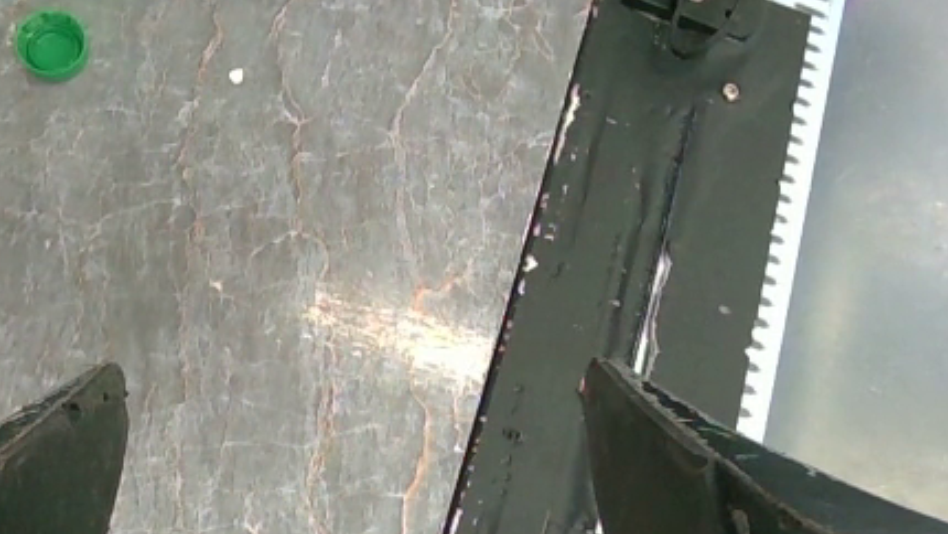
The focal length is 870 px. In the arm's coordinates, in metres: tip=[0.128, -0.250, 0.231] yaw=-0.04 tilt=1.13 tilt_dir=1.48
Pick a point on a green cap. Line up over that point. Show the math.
Green cap: at (51, 45)
Where the gripper would land: (301, 458)
Offset right in the picture ≈ -0.115 m
Offset up in the picture ≈ 0.179 m
Picture right, in the arm's axes = (cos(yaw), sin(yaw)) = (cos(-0.04), sin(-0.04)) = (0.999, -0.040)
Picture up, in the arm's axes = (-sin(yaw), cos(yaw)) = (0.040, 0.999)
Move = offset right * picture right + offset up * picture up = -0.115 * (0.999, -0.040) + 0.179 * (0.040, 0.999) = (-0.108, 0.183) m
Goal = tip + move = (0.128, -0.250) + (-0.108, 0.183) = (0.020, -0.067) m
Distance to move = sqrt((-0.108)^2 + 0.183^2) = 0.212 m
Lined up already (within 0.02 m)? 0.212 >= 0.02, so no
